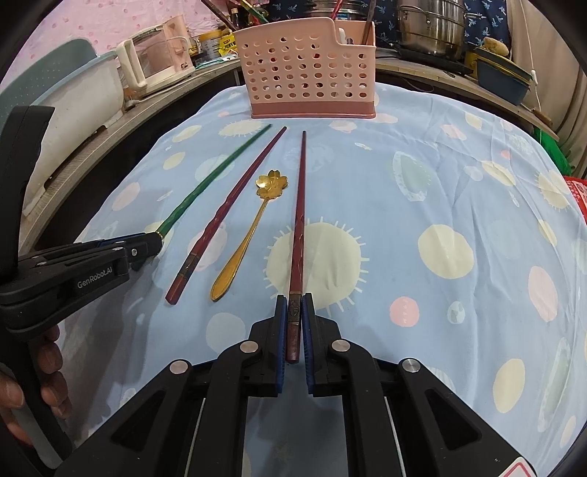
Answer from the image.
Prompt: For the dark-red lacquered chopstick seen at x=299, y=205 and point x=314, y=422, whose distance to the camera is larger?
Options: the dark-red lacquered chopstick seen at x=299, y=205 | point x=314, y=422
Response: the dark-red lacquered chopstick seen at x=299, y=205

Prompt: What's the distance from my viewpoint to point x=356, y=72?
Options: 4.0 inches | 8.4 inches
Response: 8.4 inches

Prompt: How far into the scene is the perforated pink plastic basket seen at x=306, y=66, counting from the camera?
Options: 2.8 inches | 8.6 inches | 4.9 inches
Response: 8.6 inches

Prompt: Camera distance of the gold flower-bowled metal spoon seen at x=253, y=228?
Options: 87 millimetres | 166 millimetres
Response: 166 millimetres

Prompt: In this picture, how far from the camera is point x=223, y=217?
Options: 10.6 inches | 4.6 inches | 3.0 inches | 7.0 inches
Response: 7.0 inches

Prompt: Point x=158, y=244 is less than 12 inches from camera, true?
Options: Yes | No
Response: Yes

